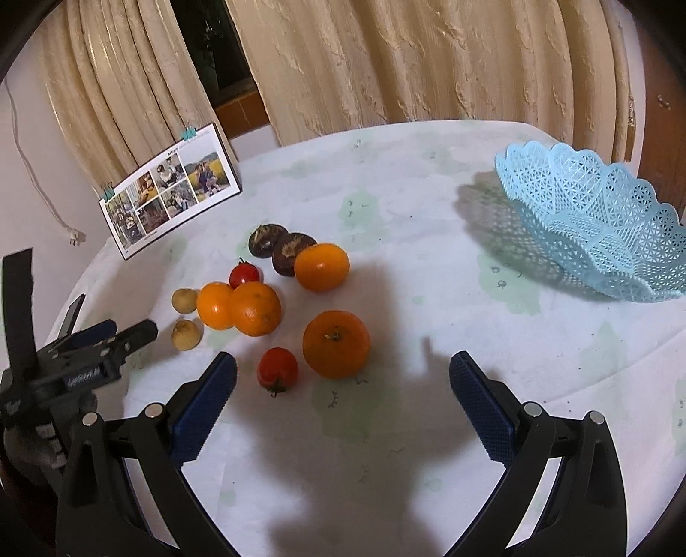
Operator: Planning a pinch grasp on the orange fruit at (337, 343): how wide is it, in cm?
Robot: approximately 3.7cm
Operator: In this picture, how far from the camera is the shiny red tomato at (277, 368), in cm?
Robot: approximately 14.5cm
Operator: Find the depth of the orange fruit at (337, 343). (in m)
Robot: approximately 0.135m
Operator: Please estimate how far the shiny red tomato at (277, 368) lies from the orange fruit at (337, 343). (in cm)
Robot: approximately 4.1cm
